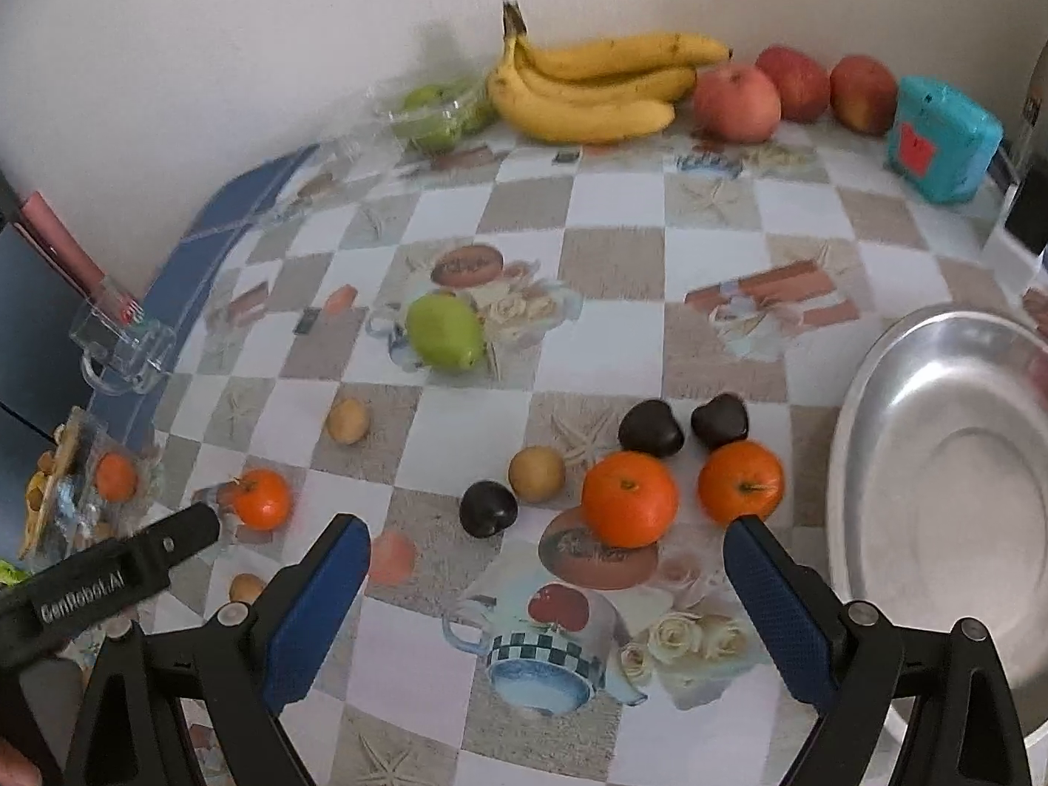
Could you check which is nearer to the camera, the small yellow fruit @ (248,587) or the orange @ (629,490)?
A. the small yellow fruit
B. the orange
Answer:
B
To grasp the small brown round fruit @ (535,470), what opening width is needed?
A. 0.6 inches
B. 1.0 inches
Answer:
B
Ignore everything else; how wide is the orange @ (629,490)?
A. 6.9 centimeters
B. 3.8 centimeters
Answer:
B
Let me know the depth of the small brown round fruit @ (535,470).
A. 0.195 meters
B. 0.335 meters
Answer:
A
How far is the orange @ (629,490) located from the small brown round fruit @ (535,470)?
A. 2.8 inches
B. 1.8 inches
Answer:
B
